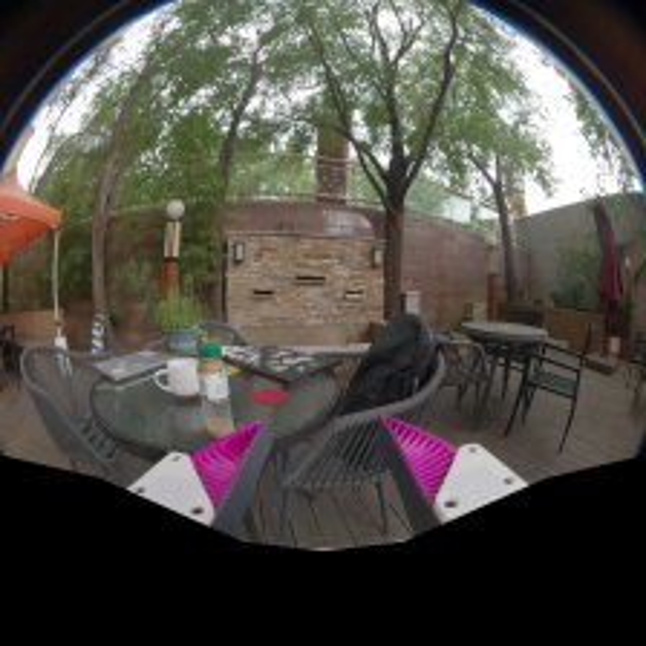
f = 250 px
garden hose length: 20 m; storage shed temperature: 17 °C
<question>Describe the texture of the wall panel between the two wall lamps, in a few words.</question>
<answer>Rough, stacked stone</answer>
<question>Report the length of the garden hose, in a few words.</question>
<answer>20 m</answer>
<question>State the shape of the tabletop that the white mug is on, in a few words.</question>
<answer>Round</answer>
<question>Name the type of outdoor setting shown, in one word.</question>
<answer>Patio</answer>
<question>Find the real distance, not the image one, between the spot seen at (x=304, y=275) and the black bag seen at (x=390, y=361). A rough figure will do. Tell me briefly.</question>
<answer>~3.2 m</answer>
